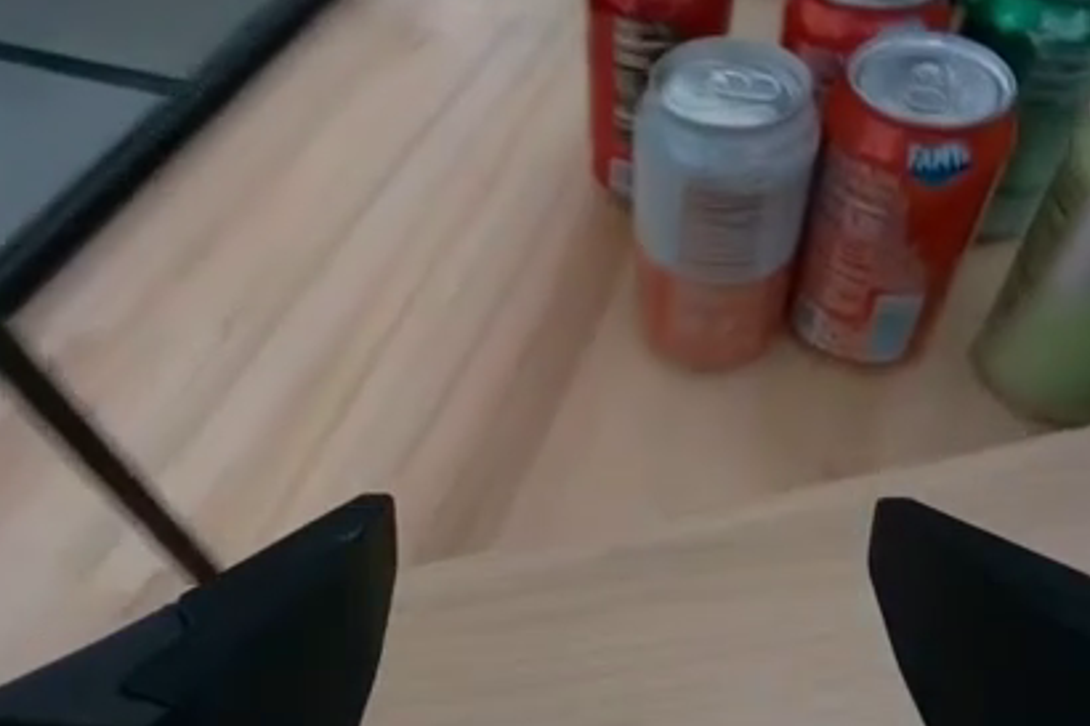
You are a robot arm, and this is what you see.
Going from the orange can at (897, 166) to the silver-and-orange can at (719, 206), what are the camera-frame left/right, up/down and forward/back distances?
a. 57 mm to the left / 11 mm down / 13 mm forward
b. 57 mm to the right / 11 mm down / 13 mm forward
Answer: a
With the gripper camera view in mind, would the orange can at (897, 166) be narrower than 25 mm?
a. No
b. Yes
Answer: a
